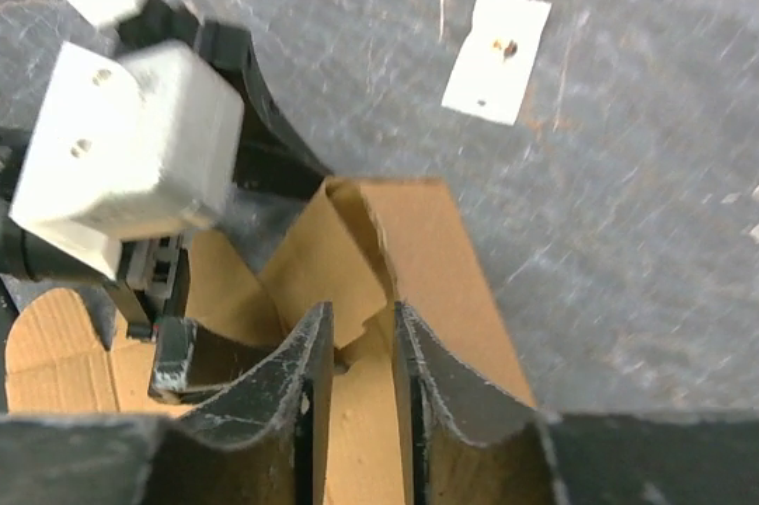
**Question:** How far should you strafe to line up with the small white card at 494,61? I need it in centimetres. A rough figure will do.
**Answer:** right 8

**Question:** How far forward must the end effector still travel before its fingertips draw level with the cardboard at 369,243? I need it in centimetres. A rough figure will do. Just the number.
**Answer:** 5

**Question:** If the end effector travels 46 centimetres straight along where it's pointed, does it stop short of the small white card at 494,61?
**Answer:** no

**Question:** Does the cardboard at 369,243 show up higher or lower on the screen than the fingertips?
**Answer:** higher

